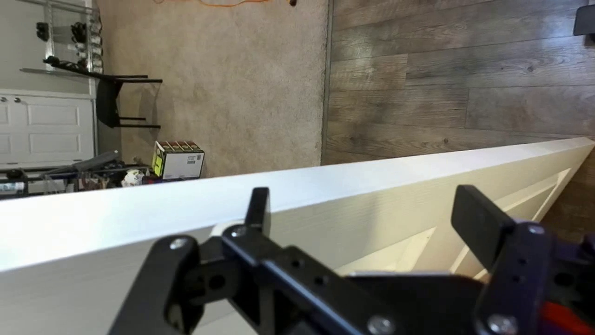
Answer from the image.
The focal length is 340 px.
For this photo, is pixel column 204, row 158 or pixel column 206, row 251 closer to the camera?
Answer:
Pixel column 206, row 251.
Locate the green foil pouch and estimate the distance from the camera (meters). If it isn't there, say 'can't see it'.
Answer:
can't see it
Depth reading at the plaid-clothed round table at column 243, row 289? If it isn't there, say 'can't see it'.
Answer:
can't see it
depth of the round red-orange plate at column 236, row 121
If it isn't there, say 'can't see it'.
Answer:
can't see it
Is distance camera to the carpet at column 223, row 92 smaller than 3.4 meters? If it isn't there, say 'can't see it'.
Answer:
Yep.
